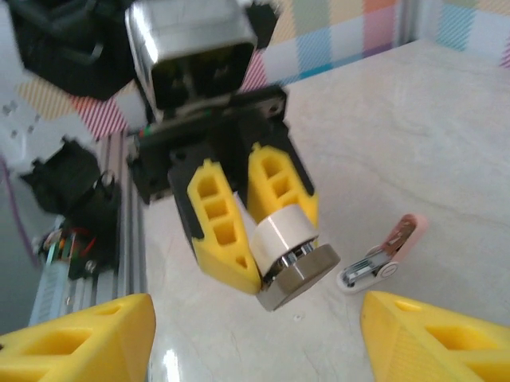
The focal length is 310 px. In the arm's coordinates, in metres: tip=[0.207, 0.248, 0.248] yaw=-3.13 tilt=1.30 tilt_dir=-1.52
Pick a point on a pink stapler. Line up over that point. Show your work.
Pink stapler: pixel (379, 264)
Going straight down, the gripper lands: below the picture
Error right in the picture: about 0.098 m
Error up in the picture: about 0.147 m
Picture right, in the arm's axes = (cos(yaw), sin(yaw)) = (cos(-3.13), sin(-3.13)) = (-1.000, -0.012)
Picture up, in the arm's axes = (-sin(yaw), cos(yaw)) = (0.012, -1.000)
Move = error right * picture right + error up * picture up = 0.098 * (-1.000, -0.012) + 0.147 * (0.012, -1.000) = (-0.096, -0.148) m
Target = tip + move = (0.207, 0.248) + (-0.096, -0.148) = (0.111, 0.100) m
Distance to move = sqrt((-0.096)^2 + (-0.148)^2) = 0.176 m
Lined up before moving (within 0.02 m)? 0.176 >= 0.02, so no
